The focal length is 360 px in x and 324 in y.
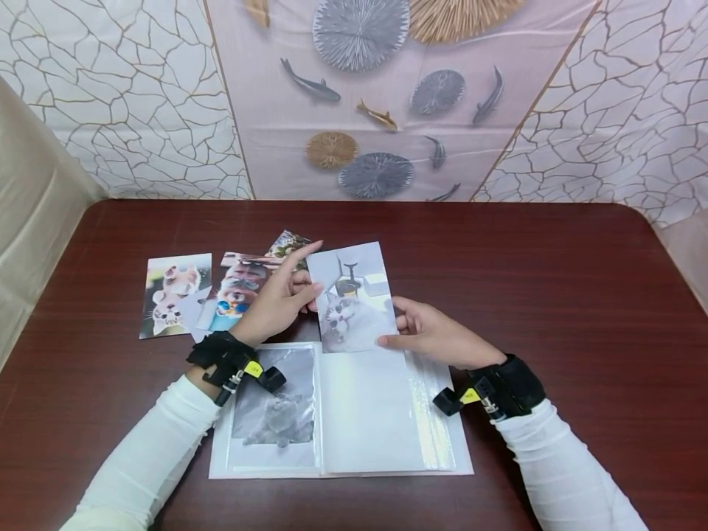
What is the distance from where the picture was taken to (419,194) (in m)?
0.649

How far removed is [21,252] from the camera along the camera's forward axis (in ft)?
1.517

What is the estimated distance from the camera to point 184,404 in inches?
14.57

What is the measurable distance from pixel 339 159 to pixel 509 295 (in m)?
0.339

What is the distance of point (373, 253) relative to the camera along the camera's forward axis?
0.465 metres

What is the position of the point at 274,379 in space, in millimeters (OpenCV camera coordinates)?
(-95, 151, 417)

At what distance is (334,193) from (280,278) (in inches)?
10.11

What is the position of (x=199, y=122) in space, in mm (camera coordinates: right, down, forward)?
(-216, -221, 475)

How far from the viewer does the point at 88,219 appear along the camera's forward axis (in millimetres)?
603

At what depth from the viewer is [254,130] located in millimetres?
503

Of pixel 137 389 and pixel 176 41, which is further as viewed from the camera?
pixel 137 389

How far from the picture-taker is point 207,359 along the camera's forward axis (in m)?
0.387

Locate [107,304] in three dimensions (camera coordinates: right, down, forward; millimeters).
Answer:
(-377, 67, 505)

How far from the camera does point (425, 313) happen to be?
0.433 m

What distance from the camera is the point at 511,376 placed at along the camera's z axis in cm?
38.9

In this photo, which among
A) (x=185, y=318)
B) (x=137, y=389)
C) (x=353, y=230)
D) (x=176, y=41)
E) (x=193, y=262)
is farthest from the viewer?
(x=353, y=230)

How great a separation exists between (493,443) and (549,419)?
10.3 centimetres

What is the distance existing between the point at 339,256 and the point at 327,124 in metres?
0.204

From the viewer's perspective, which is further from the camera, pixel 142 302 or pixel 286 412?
pixel 142 302

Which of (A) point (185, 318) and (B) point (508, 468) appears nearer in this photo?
(B) point (508, 468)

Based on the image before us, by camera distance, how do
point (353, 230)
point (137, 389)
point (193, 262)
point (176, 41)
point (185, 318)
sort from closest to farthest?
1. point (176, 41)
2. point (137, 389)
3. point (185, 318)
4. point (193, 262)
5. point (353, 230)

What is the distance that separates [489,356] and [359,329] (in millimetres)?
152

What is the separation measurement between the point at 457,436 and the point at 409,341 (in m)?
0.143
